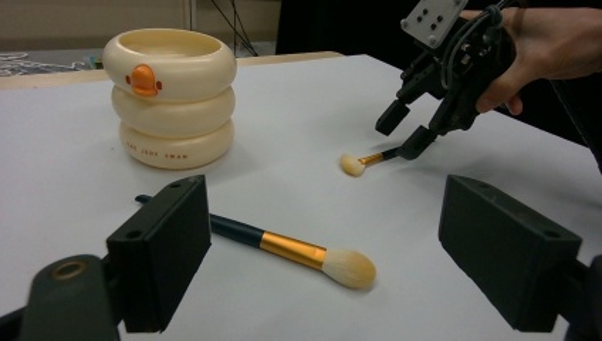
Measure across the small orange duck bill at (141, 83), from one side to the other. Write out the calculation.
Actual span ≈ 1.8 cm
Edge pixels: (132, 89), (153, 76)
Span in the image = sqrt((153 - 132)^2 + (89 - 76)^2) = 25 px
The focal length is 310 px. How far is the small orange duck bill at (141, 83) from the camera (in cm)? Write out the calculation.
Distance from the camera = focal length * actual span / span in the image = 310 * 1.8 / 25 = 22.3 cm
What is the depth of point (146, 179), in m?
0.257
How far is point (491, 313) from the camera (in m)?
0.209
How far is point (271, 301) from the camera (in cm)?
18.9
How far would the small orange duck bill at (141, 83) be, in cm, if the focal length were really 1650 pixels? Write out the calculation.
Distance from the camera = focal length * actual span / span in the image = 1650 * 1.8 / 25 = 118.8 cm
